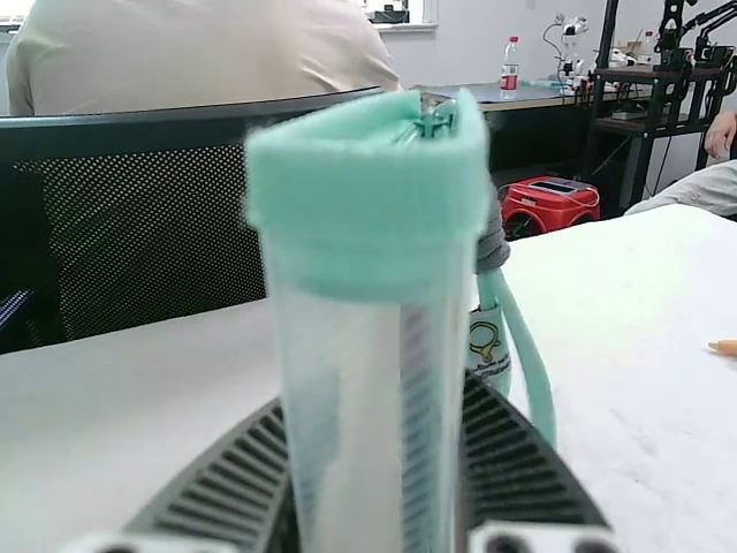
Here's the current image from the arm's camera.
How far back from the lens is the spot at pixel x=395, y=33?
About 233.3 cm

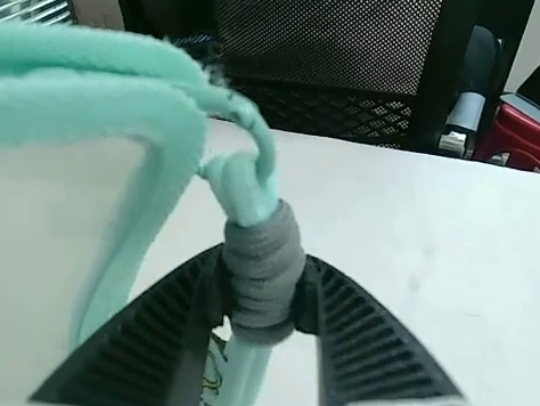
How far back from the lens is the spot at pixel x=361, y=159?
About 41.1 cm

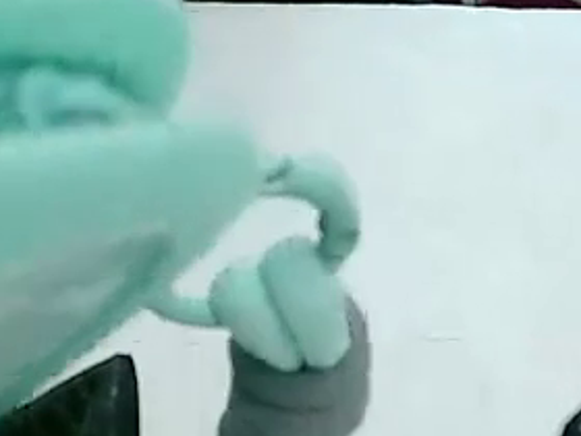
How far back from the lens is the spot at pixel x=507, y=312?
About 29.1 cm

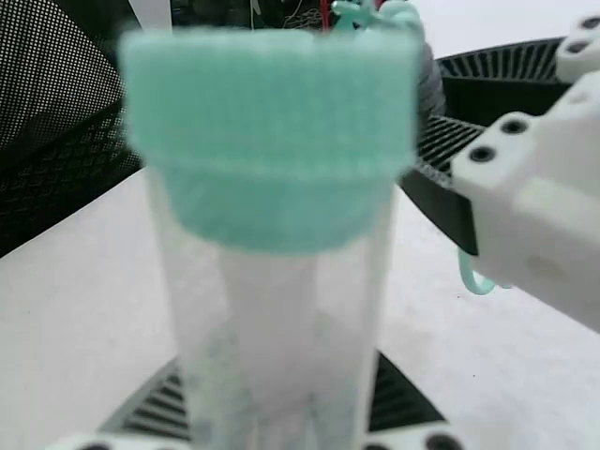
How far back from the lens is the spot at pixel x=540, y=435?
About 19.2 cm

